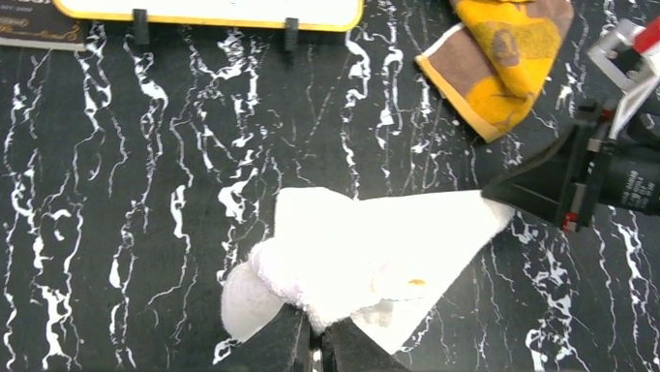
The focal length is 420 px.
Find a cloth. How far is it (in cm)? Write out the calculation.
Position in the image: (488, 63)
Edges: (454, 26), (544, 81)
Size in pixels = √((544 - 454)² + (81 - 26)²) = 105 px
Real size ≈ 11.9 cm
Depth = focal length · real size / size in pixels = 420 · 11.9 / 105 = 47.6 cm
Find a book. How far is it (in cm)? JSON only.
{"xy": [23, 23], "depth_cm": 40.6}
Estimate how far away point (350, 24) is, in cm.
43.0
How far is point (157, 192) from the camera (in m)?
0.408
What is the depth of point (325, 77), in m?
0.452
